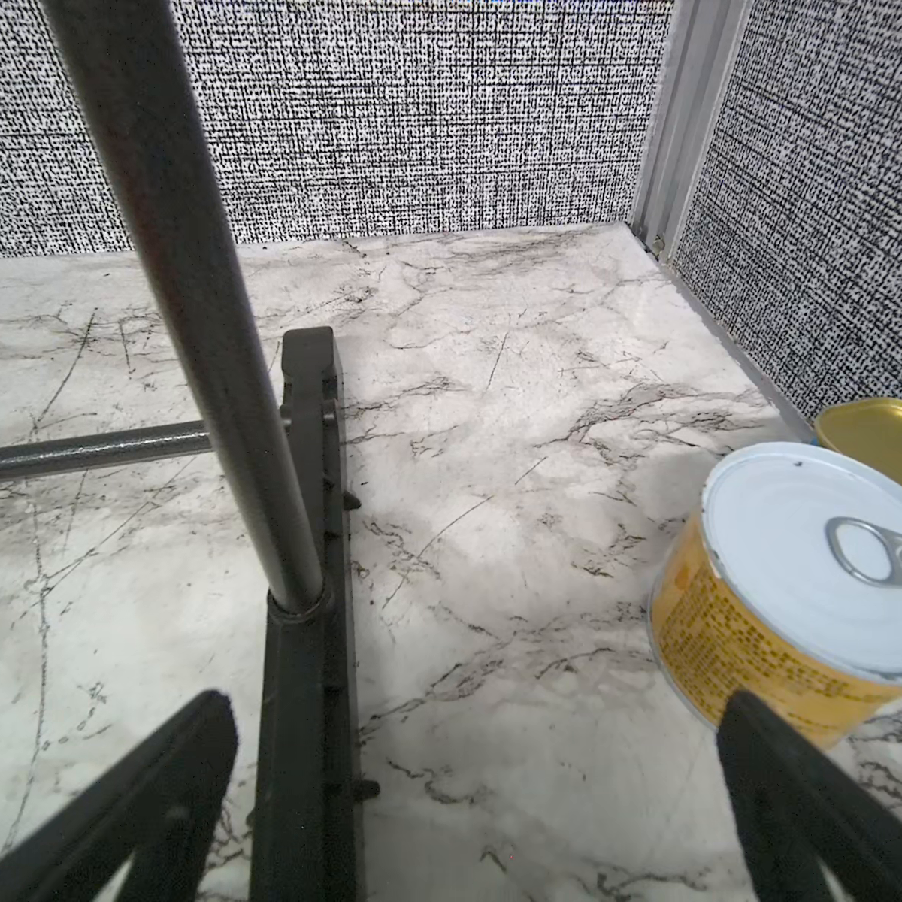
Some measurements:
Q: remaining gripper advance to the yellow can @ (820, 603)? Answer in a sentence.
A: The forward offset of the yellow can @ (820, 603) from the gripper's fingertips along the gripper's axis is 4.2 cm.
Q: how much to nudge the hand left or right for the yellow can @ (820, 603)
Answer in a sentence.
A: Measured sideways from the fingers, the position of the yellow can @ (820, 603) is 9.1 cm right.
